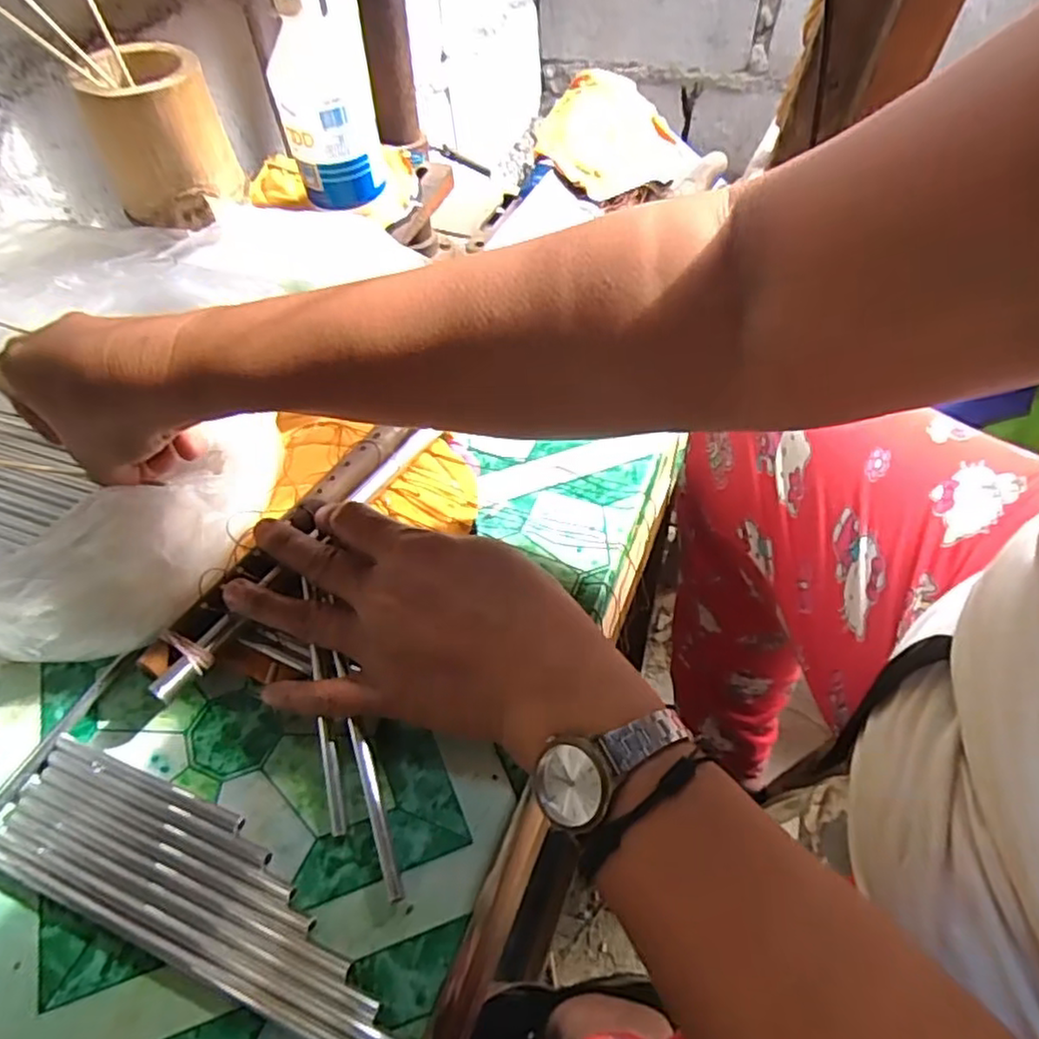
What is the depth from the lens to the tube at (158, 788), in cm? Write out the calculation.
Opposite edges: (53, 748), (238, 833)
Actual size parallel to the image plane ≈ 8.6 cm
Apparent size = sqrt((238 - 53)^2 + (833 - 748)^2) = 204 px
Focal length ≈ 670 px
Depth = focal length * actual size / apparent size = 670 * 8.6 / 204 = 28.2 cm
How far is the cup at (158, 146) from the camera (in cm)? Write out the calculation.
Opposite edges: (122, 45), (197, 228)
Actual size parallel to the image plane ≈ 13.0 cm
Apparent size = sqrt((197 - 122)^2 + (228 - 45)^2) = 198 px
Depth = focal length * actual size / apparent size = 670 * 13.0 / 198 = 44.0 cm
